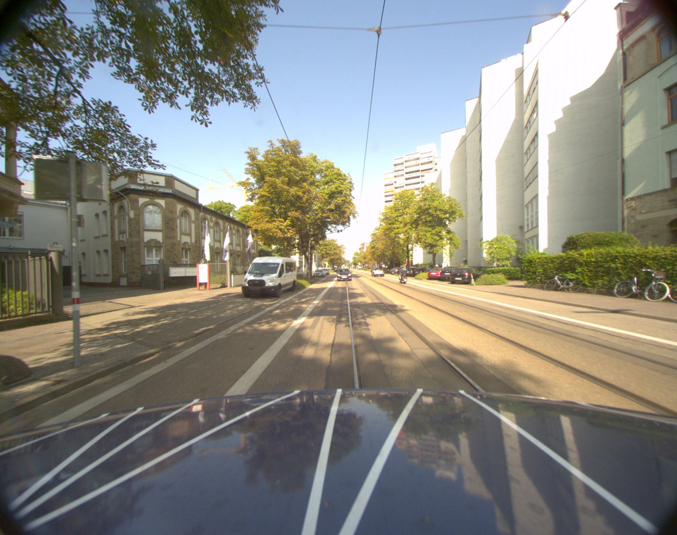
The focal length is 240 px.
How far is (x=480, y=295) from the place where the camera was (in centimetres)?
1291

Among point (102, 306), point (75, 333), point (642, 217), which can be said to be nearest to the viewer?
point (75, 333)

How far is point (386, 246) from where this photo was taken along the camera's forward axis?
54.4 metres

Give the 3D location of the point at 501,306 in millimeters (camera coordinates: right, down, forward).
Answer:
(6322, 1428, 9316)

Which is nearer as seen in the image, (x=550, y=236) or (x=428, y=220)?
(x=550, y=236)

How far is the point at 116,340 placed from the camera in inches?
233

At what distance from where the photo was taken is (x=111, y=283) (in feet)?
69.2

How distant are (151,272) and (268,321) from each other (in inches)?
562

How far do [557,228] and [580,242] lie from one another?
34.5ft

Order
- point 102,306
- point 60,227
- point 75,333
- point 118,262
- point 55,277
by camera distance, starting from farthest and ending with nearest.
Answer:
point 60,227, point 118,262, point 102,306, point 55,277, point 75,333

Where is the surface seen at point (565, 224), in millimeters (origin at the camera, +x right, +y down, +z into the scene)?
(19352, -3950, 20371)

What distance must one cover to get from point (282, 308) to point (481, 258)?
33.1 metres

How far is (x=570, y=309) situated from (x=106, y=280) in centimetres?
3277

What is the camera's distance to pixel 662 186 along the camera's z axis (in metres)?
12.9

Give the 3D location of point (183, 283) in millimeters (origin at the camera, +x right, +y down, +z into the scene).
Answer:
(-11875, 989, 18038)

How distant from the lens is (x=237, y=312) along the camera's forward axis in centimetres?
954

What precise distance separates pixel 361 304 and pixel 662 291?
1072cm

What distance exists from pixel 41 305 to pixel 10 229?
28.3m

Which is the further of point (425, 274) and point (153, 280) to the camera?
point (425, 274)

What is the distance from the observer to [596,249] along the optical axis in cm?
1189

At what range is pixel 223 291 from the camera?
1650 centimetres

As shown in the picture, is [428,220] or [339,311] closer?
[339,311]

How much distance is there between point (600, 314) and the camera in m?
7.96
